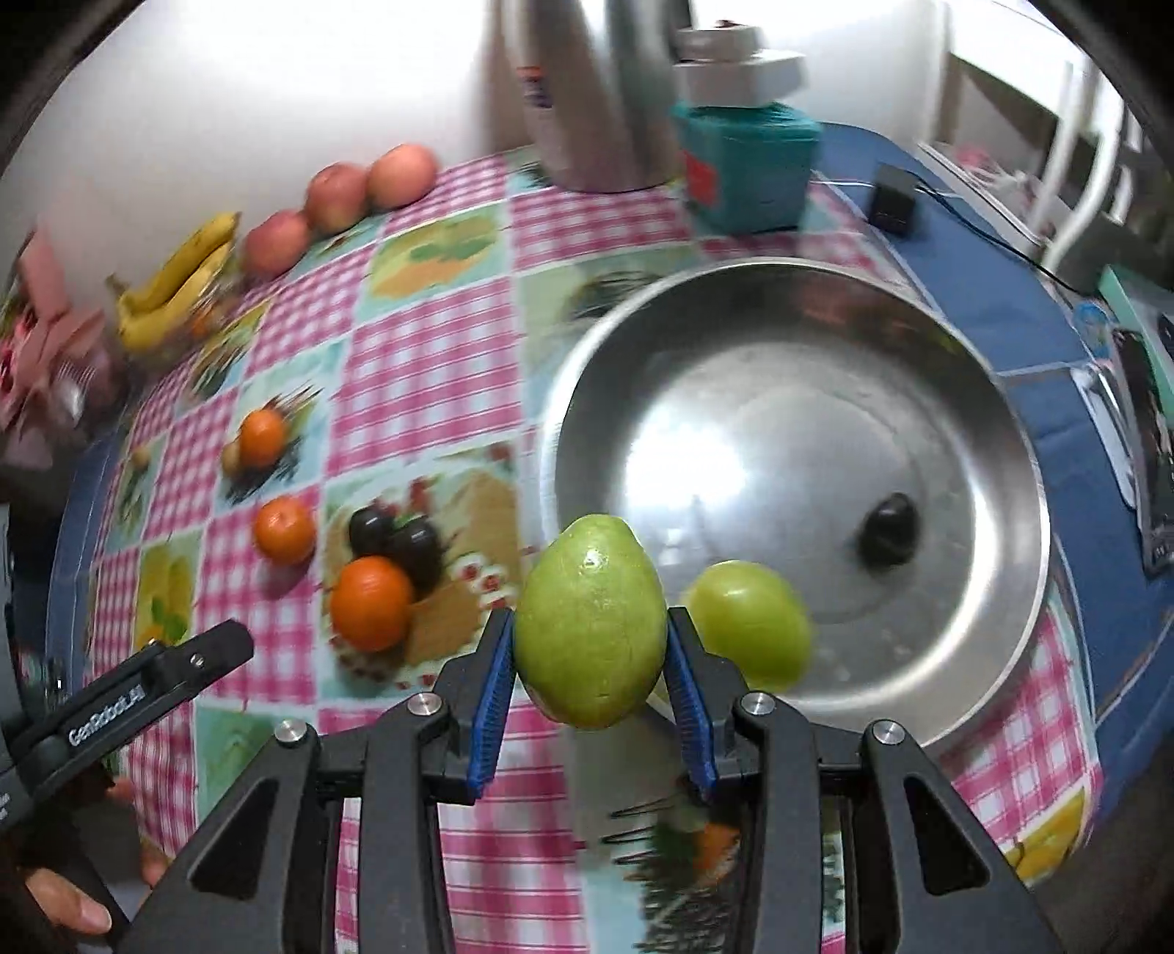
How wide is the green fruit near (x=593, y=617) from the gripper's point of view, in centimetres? 3.6
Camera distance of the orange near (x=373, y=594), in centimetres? 16.0
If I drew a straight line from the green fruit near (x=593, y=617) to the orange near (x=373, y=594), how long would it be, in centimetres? 10.6
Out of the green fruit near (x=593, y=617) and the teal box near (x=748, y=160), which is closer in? green fruit
